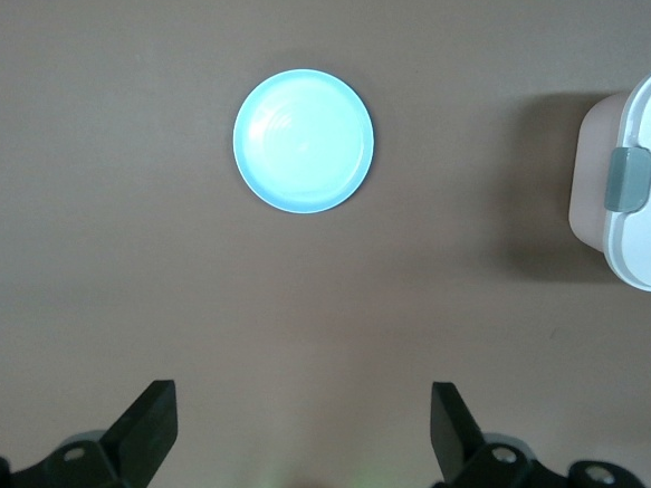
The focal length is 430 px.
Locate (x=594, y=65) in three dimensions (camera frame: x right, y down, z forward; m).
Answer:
(0.347, -0.230, 0.548)

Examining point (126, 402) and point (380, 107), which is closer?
point (380, 107)

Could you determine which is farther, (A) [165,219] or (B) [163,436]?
(A) [165,219]

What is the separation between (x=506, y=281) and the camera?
0.615m

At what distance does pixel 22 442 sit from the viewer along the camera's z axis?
71.0cm

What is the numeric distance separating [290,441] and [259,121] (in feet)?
1.611

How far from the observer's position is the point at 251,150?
1.913ft

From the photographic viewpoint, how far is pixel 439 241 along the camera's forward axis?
0.607 m

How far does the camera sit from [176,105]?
0.584 metres

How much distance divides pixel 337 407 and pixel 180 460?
0.277 metres

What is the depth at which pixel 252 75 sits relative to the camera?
22.48 inches

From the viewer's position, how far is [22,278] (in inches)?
25.50

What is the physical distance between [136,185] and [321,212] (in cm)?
26.2

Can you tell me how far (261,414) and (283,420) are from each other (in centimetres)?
3.4

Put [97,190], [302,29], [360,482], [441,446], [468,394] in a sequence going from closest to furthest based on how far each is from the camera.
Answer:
[441,446], [302,29], [97,190], [468,394], [360,482]

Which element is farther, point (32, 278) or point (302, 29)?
point (32, 278)

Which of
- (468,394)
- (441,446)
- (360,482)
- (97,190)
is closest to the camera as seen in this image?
(441,446)

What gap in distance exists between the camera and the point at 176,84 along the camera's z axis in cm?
57.8

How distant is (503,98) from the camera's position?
56.2cm

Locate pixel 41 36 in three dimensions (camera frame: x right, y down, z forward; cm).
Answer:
(-37.6, -27.5, 57.3)

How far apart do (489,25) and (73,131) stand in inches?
22.60

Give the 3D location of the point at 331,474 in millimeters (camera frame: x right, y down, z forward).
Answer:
(9, 371, 696)

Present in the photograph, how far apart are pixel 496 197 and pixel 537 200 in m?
0.057
